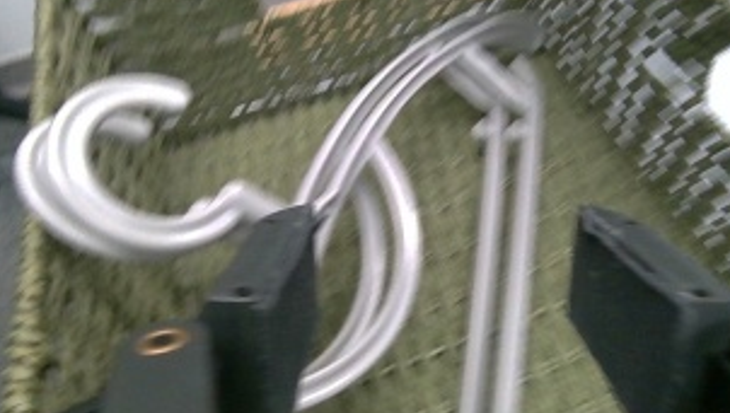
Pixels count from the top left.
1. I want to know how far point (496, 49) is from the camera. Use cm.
32.8 centimetres
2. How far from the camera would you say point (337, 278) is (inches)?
10.4 inches
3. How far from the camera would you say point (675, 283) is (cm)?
7.0 centimetres
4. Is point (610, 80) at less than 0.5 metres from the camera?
Yes
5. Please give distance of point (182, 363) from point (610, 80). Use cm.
27.5 centimetres
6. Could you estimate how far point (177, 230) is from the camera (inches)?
6.7 inches
